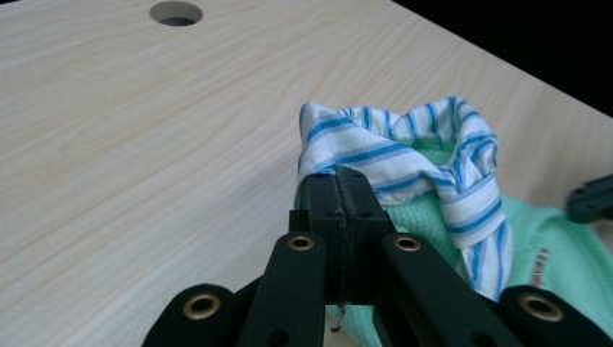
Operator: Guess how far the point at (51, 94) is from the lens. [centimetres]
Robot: approximately 22.3 cm
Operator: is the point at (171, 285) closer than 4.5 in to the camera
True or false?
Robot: false
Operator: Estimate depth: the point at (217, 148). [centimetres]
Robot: approximately 22.1 cm
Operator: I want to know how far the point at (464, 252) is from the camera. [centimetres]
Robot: approximately 12.3 cm
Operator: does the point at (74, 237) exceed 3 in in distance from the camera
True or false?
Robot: true
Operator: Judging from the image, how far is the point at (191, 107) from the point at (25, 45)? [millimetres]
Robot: approximately 146 mm
